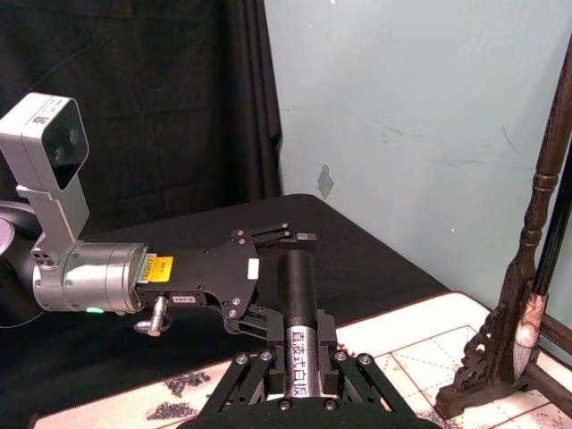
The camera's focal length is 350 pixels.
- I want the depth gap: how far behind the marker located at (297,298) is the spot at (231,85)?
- By about 27.7 in.
